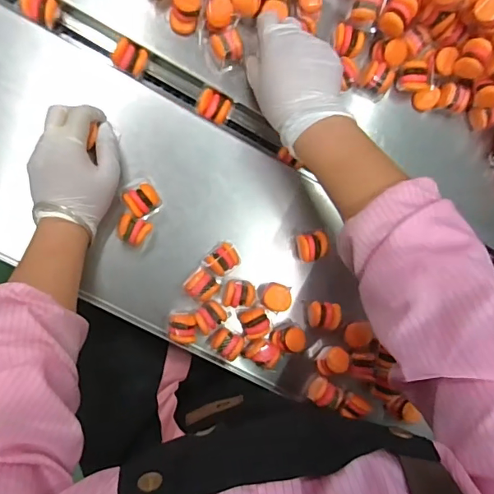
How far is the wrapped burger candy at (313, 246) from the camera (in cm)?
52.4
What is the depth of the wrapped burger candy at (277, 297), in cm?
52.1
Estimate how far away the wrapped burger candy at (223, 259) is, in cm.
52.2
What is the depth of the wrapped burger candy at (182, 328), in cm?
51.9
